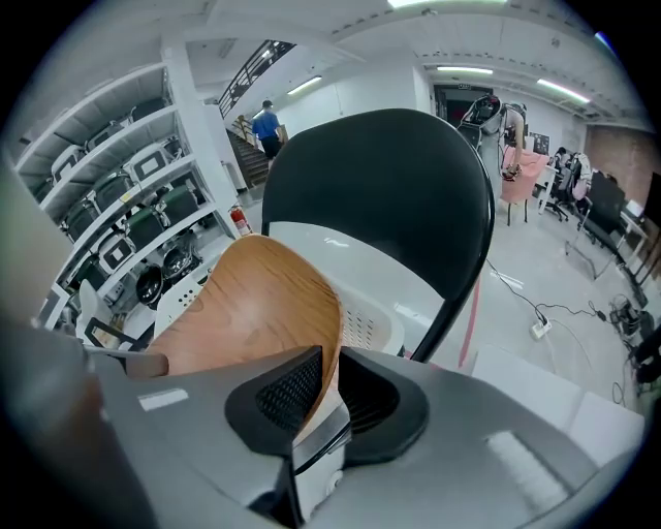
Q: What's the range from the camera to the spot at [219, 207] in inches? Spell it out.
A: forty-one inches
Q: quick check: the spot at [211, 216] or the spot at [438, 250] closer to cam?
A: the spot at [438, 250]
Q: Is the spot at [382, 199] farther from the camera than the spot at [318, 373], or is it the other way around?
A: the spot at [382, 199]
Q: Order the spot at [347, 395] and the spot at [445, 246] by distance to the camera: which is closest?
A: the spot at [347, 395]
